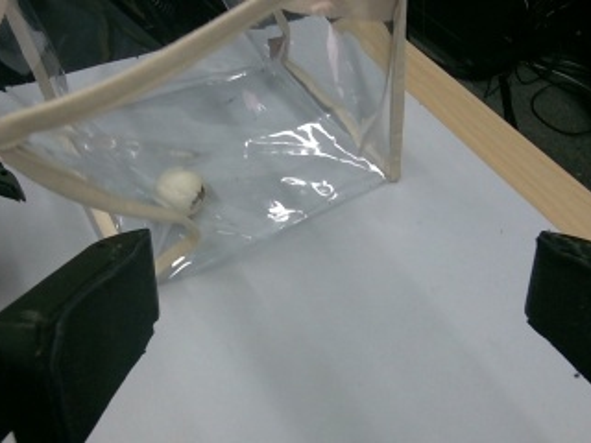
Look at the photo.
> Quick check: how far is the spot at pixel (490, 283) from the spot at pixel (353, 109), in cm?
21.8
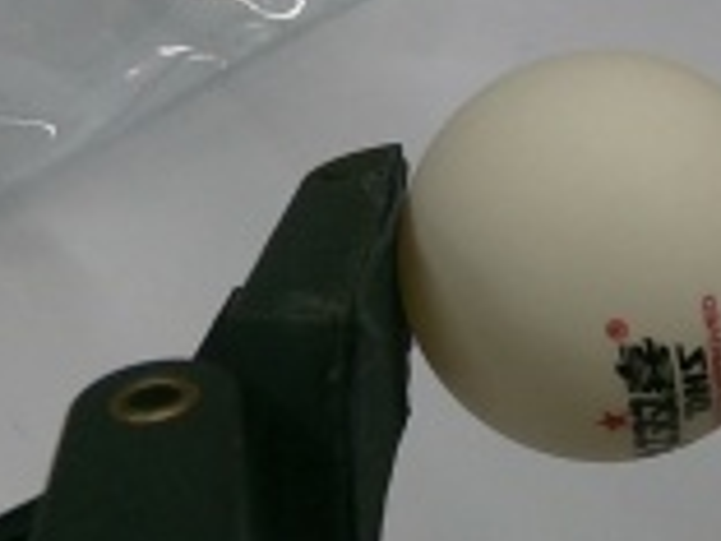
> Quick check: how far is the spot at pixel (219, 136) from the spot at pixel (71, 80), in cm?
5.0
